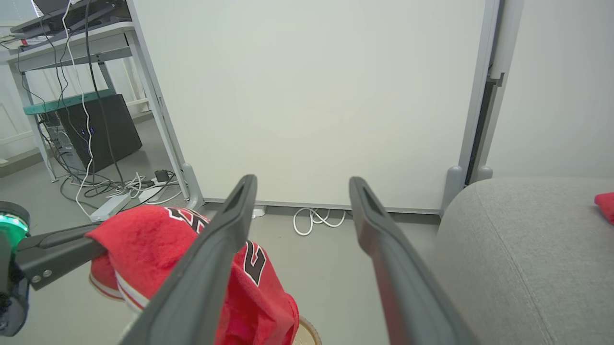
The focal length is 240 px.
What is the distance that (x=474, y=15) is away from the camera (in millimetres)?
517

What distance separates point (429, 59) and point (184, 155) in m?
0.892

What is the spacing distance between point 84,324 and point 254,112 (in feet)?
2.586

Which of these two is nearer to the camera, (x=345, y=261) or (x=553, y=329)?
(x=553, y=329)

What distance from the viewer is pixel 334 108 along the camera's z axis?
698mm

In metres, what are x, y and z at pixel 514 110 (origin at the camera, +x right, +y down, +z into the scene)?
(0.550, -0.165, 0.588)

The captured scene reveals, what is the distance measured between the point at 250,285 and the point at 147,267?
95 mm

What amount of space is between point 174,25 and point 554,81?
1.041 meters

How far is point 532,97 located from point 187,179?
1.154 meters

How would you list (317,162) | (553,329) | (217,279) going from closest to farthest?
(217,279) → (553,329) → (317,162)

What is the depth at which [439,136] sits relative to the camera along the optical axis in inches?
26.24

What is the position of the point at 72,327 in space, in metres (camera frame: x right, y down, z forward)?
(-0.654, 0.436, 0.612)

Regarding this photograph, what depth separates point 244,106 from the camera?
0.762 m

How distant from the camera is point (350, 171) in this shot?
78.3 cm

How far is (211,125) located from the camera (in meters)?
0.828

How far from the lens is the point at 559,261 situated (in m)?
0.251

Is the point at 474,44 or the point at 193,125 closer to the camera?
the point at 474,44

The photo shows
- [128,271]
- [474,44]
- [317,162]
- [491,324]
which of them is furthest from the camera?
[317,162]

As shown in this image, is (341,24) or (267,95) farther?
(267,95)

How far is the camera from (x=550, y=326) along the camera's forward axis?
20.7cm

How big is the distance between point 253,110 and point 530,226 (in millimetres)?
718

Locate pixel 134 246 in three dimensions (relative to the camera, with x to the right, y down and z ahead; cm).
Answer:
(-12.8, 5.6, 17.3)

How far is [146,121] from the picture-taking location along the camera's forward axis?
2.867 m
